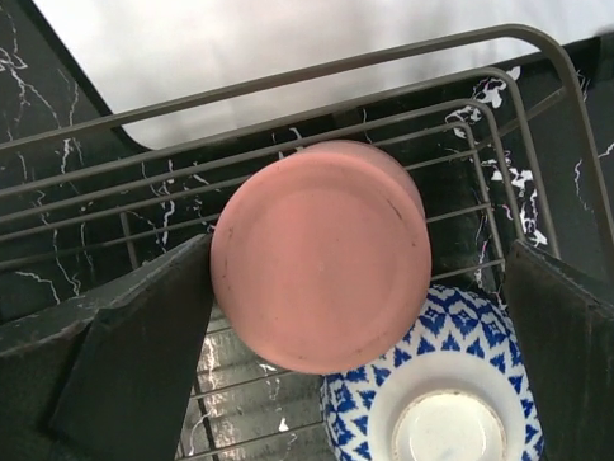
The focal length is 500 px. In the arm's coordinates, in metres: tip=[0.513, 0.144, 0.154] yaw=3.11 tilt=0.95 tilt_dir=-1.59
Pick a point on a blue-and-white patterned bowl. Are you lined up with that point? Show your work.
Blue-and-white patterned bowl: at (439, 413)
Spot straight below the gripper: (358, 251)
Gap right in the image ≈ 0.032 m
Gap up in the image ≈ -0.070 m
Image right, in the arm's axes = (cos(yaw), sin(yaw)) = (cos(3.11), sin(3.11)) = (-1.000, 0.032)
Image up, in the arm's axes = (-sin(yaw), cos(yaw)) = (-0.032, -1.000)
Move = gap right × image right + gap up × image up = 0.032 × (-1.000, 0.032) + (-0.070) × (-0.032, -1.000) = (-0.030, 0.071) m
Goal = tip + move = (0.513, 0.144) + (-0.030, 0.071) = (0.483, 0.215) m
Length of the move = √((-0.030)² + 0.071²) = 0.077 m
Lined up (within 0.02 m)? 0.077 ≥ 0.02, so no
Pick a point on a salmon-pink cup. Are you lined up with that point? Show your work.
Salmon-pink cup: at (321, 263)
Spot straight below the gripper: (358, 251)
Gap right in the image ≈ -0.009 m
Gap up in the image ≈ -0.002 m
Image right, in the arm's axes = (cos(yaw), sin(yaw)) = (cos(3.11), sin(3.11)) = (-1.000, 0.032)
Image up, in the arm's axes = (-sin(yaw), cos(yaw)) = (-0.032, -1.000)
Move = gap right × image right + gap up × image up = -0.009 × (-1.000, 0.032) + (-0.002) × (-0.032, -1.000) = (0.009, 0.002) m
Goal = tip + move = (0.513, 0.144) + (0.009, 0.002) = (0.522, 0.146) m
Length of the move = √(0.009² + 0.002²) = 0.009 m
Lined up (within 0.02 m)? 0.009 < 0.02, so yes
